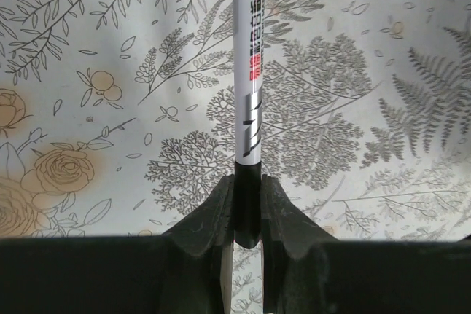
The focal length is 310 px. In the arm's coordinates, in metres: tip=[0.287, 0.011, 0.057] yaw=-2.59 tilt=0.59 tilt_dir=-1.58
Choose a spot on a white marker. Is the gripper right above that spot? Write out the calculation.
White marker: at (249, 76)
Spot straight below the gripper: (227, 149)
Offset right in the picture ≈ -0.008 m (measured in the arm's xy plane; from this camera angle, the point appears right of the landing spot)
Offset up in the picture ≈ 0.054 m
Picture right, in the arm's axes = (cos(yaw), sin(yaw)) = (cos(-2.59), sin(-2.59)) = (-0.852, -0.524)
Picture up, in the arm's axes = (-sin(yaw), cos(yaw)) = (0.524, -0.852)
Move = offset right × picture right + offset up × picture up = -0.008 × (-0.852, -0.524) + 0.054 × (0.524, -0.852) = (0.035, -0.042) m
Target = tip + move = (0.287, 0.011) + (0.035, -0.042) = (0.322, -0.031) m
Distance to move = √(0.035² + (-0.042)²) = 0.055 m
Lined up (within 0.02 m)? 0.055 ≥ 0.02, so no
